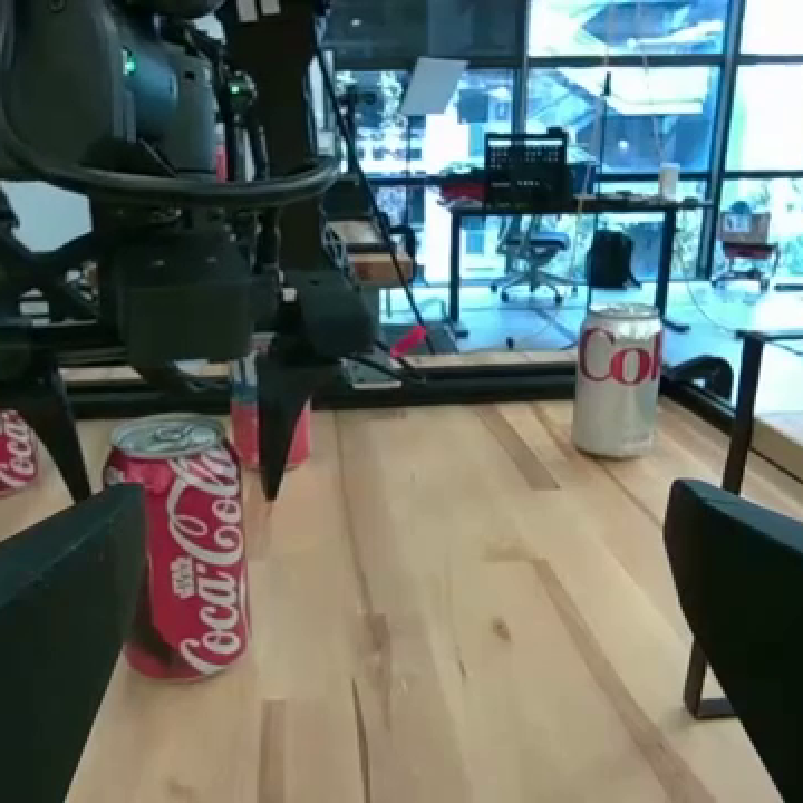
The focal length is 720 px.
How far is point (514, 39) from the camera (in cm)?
409.6
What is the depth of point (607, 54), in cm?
418.1
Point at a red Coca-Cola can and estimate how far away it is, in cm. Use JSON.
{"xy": [172, 456], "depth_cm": 33.4}
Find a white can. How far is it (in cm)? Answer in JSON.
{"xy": [618, 344], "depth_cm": 59.4}
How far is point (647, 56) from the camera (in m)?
4.18
